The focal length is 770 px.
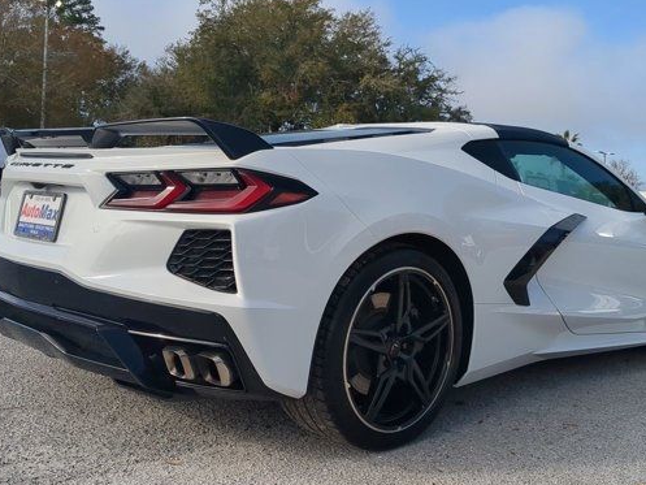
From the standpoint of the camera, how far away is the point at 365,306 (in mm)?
3038

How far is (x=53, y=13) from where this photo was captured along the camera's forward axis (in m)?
41.1

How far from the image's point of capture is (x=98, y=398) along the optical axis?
3624 millimetres

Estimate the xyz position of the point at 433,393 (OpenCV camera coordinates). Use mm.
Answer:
(471, 642, 3278)

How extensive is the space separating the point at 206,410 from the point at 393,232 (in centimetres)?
124

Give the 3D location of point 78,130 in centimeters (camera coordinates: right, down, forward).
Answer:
(-110, -50, 354)

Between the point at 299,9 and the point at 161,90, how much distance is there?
7745 millimetres

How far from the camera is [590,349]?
13.3 feet

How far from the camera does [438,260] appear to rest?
330cm

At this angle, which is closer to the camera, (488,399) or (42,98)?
(488,399)

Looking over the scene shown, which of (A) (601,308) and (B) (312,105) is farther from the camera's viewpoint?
(B) (312,105)

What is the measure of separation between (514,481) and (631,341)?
6.17 ft

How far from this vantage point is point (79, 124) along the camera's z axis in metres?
41.2

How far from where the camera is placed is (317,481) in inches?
111

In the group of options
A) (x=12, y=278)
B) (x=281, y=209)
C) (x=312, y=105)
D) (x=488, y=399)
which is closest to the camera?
(x=281, y=209)

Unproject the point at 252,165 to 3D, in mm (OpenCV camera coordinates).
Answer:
(-244, -267, 2712)

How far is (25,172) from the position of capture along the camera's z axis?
11.2 feet

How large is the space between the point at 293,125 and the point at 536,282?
32113mm

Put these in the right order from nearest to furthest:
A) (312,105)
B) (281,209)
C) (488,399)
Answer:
(281,209)
(488,399)
(312,105)

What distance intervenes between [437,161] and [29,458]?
2013mm

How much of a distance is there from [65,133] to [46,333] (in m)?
1.00

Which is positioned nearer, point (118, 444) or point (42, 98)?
point (118, 444)

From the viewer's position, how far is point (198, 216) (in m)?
2.71
